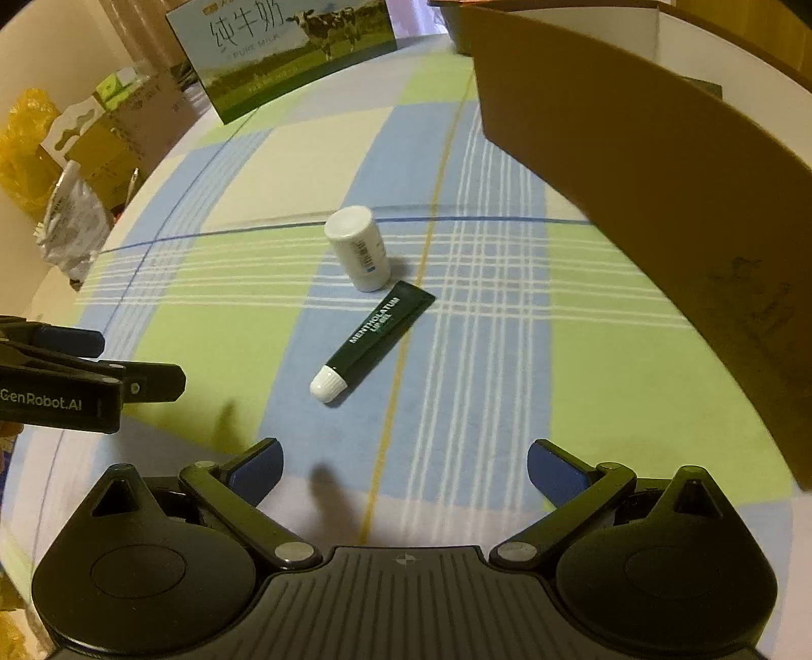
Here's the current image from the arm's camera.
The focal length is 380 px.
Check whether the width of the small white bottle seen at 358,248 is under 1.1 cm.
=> Nope.
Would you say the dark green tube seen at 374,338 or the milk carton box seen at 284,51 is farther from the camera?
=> The milk carton box.
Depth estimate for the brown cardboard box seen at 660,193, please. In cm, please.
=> 14.2 cm.
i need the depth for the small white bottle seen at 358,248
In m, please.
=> 0.192 m.
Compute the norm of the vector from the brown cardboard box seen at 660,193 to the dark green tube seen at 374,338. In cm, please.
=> 16.5 cm.
